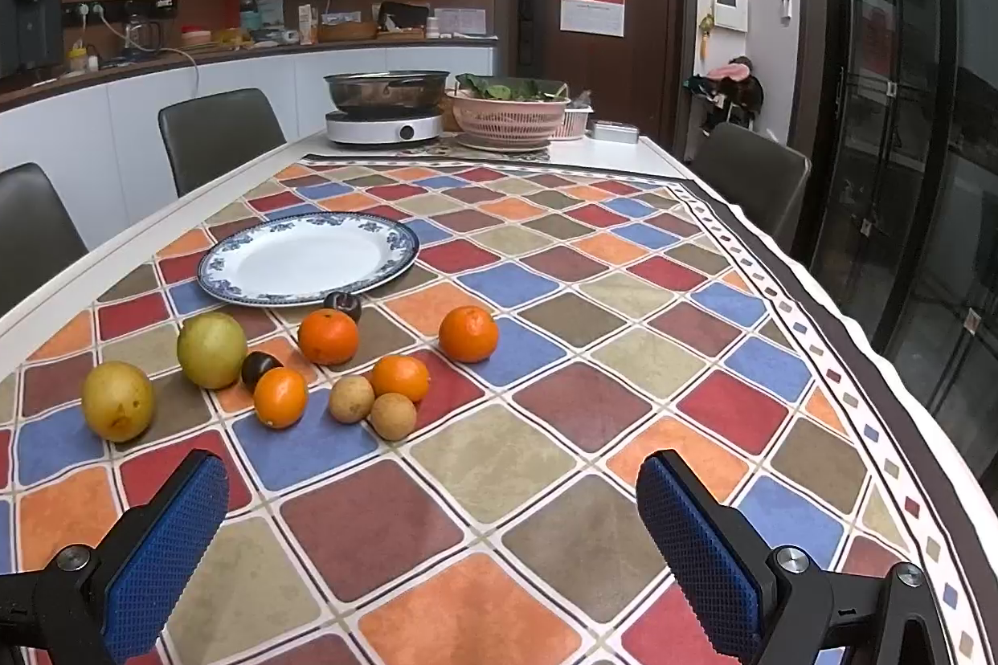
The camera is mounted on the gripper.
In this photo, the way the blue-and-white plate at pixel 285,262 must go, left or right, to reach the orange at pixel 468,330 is right.
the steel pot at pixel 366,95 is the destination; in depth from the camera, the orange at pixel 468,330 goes farther
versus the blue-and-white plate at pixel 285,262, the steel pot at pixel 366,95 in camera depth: farther
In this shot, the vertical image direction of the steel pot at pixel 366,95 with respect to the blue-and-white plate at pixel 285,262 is up.
